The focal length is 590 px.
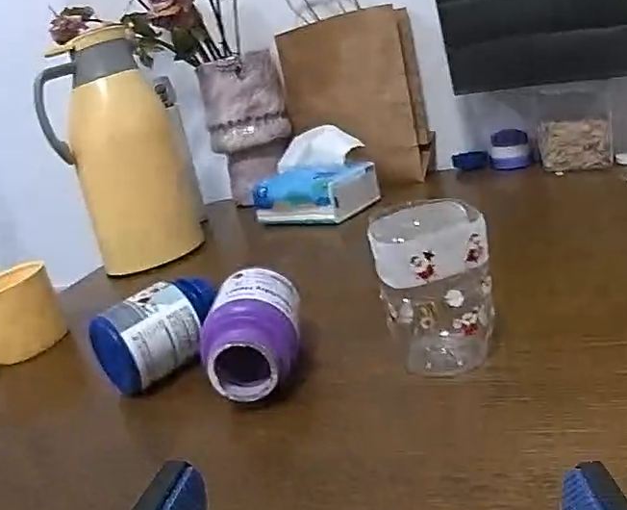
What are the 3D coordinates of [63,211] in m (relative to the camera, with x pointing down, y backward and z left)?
(-0.109, -1.285, 0.579)

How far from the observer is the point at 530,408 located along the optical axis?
28.7 centimetres

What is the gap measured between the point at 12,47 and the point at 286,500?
1.286m

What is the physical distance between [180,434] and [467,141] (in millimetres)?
671

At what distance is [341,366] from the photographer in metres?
0.382

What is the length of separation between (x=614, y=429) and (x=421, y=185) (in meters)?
0.594

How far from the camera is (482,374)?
33.2 centimetres

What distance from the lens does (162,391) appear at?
412 millimetres

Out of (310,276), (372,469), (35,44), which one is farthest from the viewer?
(35,44)

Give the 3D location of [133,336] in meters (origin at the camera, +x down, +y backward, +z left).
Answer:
(0.053, -0.390, 0.124)

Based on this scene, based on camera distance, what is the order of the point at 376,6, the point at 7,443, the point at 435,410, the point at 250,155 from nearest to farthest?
the point at 435,410 < the point at 7,443 < the point at 376,6 < the point at 250,155

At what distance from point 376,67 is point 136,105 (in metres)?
0.345

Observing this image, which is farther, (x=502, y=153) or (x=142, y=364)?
(x=502, y=153)

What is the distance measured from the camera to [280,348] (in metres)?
0.349

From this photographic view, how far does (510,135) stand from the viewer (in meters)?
0.808

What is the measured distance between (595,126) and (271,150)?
478 mm

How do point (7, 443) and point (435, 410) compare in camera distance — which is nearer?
point (435, 410)

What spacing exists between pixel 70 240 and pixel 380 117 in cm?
83.0

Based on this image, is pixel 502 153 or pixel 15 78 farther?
pixel 15 78

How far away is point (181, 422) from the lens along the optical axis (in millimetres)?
361

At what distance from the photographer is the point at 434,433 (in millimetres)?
291

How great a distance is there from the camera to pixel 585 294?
39.2 centimetres

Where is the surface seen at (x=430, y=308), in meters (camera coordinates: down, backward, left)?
(0.029, -0.321, -0.064)
